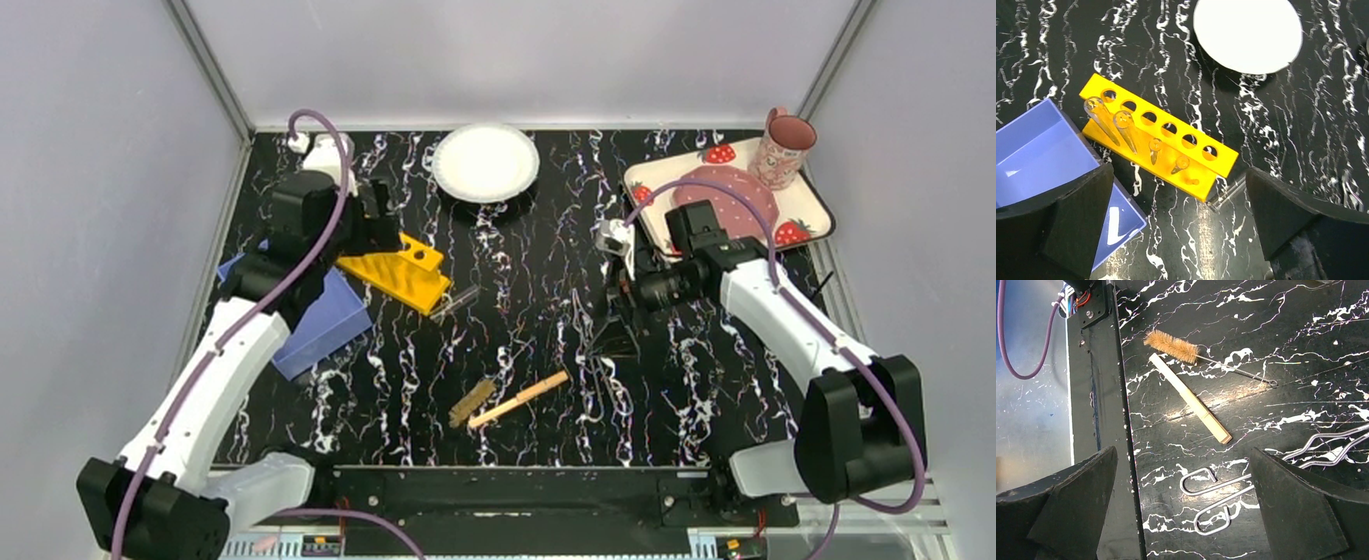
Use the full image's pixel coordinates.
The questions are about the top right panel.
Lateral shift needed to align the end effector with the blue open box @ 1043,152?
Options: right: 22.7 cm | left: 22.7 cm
left: 22.7 cm
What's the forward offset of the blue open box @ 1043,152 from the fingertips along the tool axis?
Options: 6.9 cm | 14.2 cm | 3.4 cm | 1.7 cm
14.2 cm
